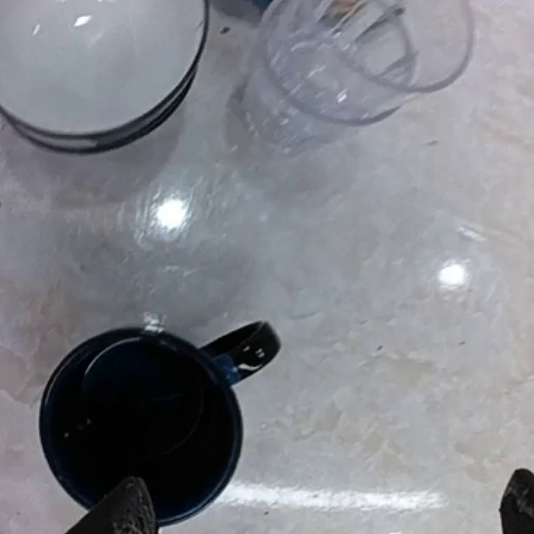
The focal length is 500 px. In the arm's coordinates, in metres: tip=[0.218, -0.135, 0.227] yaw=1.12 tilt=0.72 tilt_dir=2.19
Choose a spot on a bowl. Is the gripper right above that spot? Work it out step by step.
Bowl: pixel (89, 16)
Going straight down, the gripper lands at: (213, 414)
Error right in the image ~ -0.070 m
Error up in the image ~ 0.184 m
Image right, in the arm's axes = (cos(yaw), sin(yaw)) = (cos(1.12), sin(1.12)) = (0.436, 0.900)
Image up, in the arm's axes = (-sin(yaw), cos(yaw)) = (-0.900, 0.436)
Move = error right * image right + error up * image up = -0.070 * (0.436, 0.900) + 0.184 * (-0.900, 0.436) = (-0.196, 0.017) m
New position = tip + move = (0.218, -0.135) + (-0.196, 0.017) = (0.022, -0.118) m
Distance to move = sqrt((-0.196)**2 + 0.017**2) = 0.197 m
Lined up (within 0.02 m)? 0.197 >= 0.02, so no
